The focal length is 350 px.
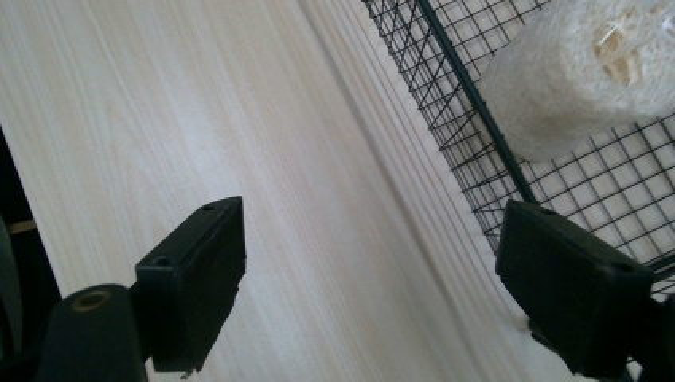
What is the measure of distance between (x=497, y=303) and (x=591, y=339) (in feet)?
0.45

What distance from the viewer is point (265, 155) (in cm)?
20.9

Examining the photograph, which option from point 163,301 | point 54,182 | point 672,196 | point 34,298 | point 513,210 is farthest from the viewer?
point 34,298

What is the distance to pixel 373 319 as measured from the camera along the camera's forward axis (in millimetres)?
195

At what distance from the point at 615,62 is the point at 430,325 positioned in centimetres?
14.7

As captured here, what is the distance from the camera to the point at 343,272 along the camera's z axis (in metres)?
0.20

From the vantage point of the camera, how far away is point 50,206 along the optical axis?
0.706 ft

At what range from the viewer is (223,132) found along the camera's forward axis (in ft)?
0.70

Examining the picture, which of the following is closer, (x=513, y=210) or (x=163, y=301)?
(x=163, y=301)

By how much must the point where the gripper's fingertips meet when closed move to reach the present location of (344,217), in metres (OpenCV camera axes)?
(-0.004, 0.006, 0.090)

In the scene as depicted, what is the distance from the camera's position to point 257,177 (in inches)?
8.19

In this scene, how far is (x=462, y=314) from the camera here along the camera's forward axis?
19.2 cm

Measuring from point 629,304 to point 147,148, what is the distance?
0.768 feet

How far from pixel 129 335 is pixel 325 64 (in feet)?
0.62

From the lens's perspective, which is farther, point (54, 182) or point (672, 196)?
point (54, 182)

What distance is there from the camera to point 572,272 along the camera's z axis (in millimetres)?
70

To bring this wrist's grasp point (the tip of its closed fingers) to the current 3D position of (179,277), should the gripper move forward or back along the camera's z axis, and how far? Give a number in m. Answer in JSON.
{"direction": "back", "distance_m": 0.049}

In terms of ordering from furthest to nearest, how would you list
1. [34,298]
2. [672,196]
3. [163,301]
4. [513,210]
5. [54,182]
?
[34,298], [54,182], [672,196], [513,210], [163,301]

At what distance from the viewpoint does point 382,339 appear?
0.634ft

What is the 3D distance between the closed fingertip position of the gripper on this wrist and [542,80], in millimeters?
91

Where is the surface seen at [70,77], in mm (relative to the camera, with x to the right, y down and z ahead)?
(-173, -75, 224)

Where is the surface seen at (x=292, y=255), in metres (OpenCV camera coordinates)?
(-0.026, 0.037, 0.202)

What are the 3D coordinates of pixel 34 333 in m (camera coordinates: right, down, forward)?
(-0.262, 0.123, 0.298)

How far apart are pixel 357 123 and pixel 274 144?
0.05 metres

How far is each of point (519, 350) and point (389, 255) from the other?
0.09m

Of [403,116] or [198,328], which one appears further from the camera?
[403,116]

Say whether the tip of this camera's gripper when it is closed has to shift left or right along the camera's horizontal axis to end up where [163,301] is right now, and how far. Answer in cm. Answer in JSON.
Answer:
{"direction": "left", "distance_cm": 4.1}
